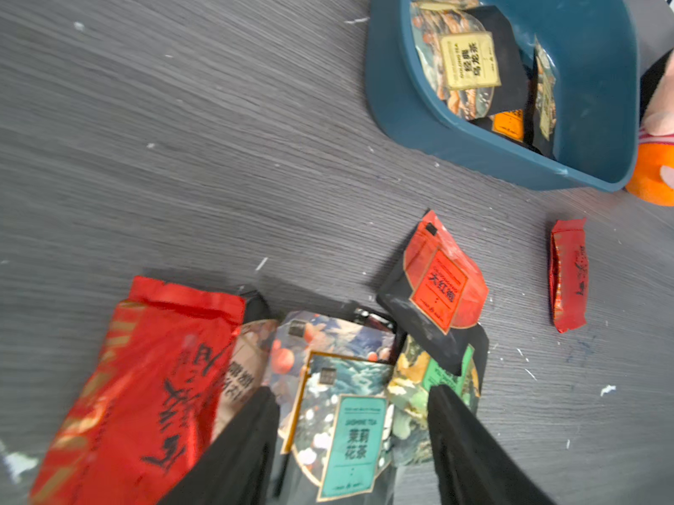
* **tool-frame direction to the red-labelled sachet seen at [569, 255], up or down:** down
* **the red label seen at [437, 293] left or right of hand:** right
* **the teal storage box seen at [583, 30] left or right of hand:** right
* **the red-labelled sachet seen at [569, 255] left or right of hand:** right
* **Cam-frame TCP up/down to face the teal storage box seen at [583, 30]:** up
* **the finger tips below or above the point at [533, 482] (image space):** above
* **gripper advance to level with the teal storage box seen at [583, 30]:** 247 mm
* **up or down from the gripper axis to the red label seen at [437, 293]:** down
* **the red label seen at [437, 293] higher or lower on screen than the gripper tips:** higher
